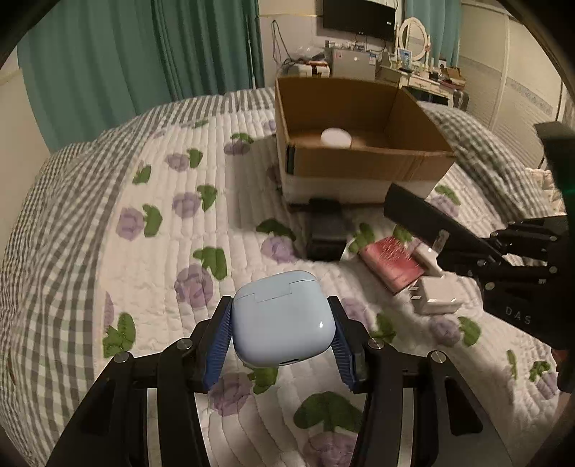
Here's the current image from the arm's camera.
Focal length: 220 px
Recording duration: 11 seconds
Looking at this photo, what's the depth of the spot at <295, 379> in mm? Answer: 141
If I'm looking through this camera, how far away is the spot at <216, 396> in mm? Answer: 139
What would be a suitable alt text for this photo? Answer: Black robot grippers work above a floral-patterned cloth, one holding a round white object near a brown and white box.
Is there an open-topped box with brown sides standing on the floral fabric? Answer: Yes, there is.
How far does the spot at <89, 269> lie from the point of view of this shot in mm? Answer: 154
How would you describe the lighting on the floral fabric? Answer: The fabric is brightly and fairly evenly lit, with only soft shadows.
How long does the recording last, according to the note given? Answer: 11 seconds
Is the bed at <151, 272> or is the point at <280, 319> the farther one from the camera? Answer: bed
